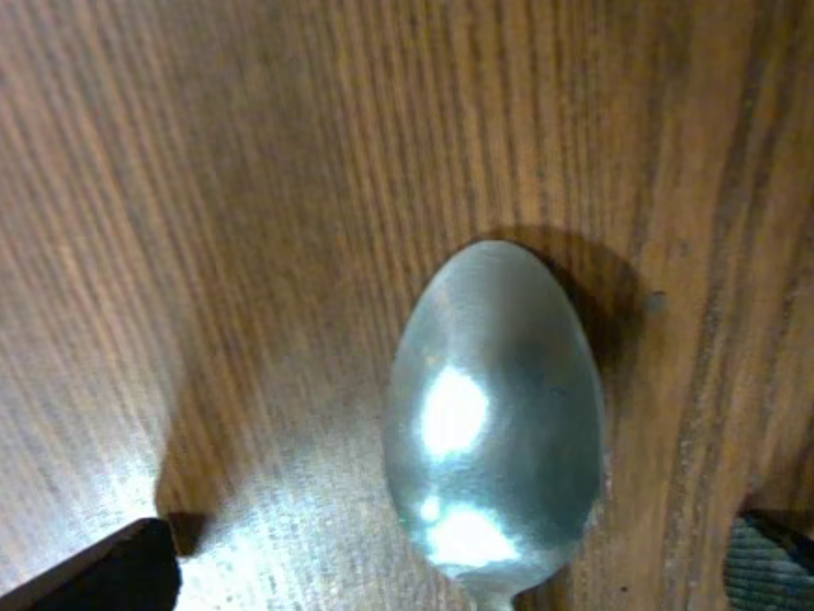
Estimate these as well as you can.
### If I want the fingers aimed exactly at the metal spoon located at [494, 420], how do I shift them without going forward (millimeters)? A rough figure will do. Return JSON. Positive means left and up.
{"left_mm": -6, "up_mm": 32}

